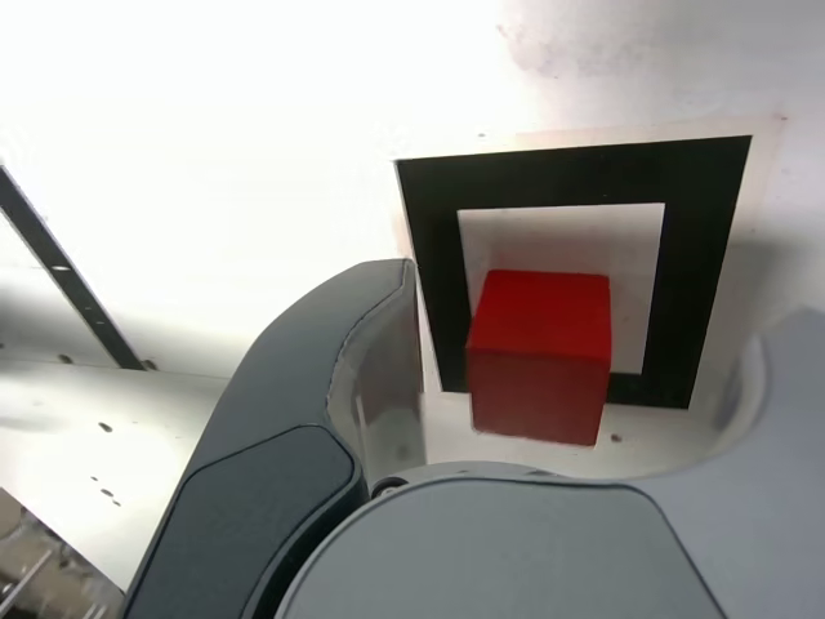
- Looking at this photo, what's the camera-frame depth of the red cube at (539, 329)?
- About 149 mm.
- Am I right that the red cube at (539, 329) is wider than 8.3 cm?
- No.
